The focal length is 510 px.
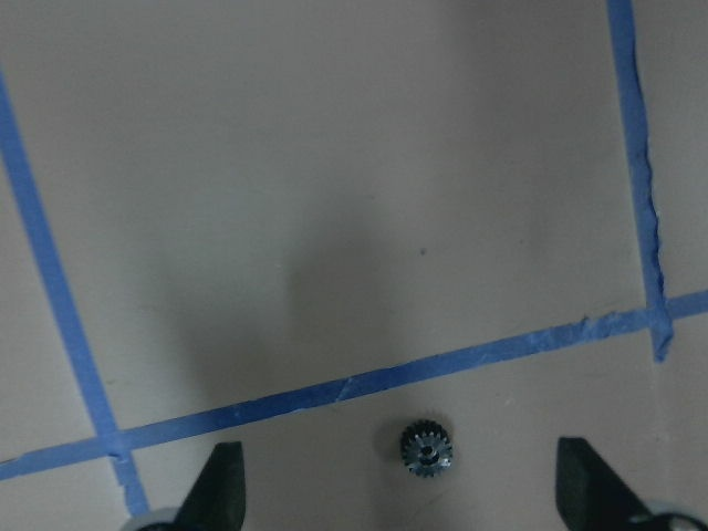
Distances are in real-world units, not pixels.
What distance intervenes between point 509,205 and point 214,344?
0.137 m

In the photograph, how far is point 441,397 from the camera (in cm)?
22.6

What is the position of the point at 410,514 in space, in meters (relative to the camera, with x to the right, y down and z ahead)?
(0.025, 0.114, 0.236)

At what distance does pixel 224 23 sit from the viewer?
0.647 ft

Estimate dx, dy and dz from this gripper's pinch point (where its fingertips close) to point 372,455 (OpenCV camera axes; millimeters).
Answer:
(-6, 27, 70)

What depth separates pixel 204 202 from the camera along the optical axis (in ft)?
0.685

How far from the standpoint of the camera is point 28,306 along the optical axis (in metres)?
0.214

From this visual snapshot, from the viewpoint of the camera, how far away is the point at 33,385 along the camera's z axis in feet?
0.723

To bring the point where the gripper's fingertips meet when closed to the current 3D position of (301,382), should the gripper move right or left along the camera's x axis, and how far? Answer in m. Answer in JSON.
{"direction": "left", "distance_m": 0.037}

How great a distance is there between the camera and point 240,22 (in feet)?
0.647

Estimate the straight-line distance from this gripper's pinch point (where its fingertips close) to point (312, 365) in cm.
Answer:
7.1

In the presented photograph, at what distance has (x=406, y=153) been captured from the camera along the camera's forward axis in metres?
0.207

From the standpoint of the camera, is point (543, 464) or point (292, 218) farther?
point (543, 464)

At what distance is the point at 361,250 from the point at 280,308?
0.042m

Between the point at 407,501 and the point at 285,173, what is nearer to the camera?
the point at 285,173

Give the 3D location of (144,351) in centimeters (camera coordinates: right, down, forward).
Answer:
(-9.1, 3.6, 21.9)

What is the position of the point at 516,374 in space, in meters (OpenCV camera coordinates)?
(0.070, 0.047, 0.225)

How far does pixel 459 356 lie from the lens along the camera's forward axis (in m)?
0.223

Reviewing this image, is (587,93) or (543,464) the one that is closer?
(587,93)

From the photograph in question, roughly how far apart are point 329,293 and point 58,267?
11.2cm

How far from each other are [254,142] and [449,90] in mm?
80

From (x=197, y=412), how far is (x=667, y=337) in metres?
0.208

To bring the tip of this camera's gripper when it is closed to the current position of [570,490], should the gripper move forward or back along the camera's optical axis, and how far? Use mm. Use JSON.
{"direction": "back", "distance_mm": 25}

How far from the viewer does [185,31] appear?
0.648ft

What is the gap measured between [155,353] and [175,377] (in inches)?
0.53
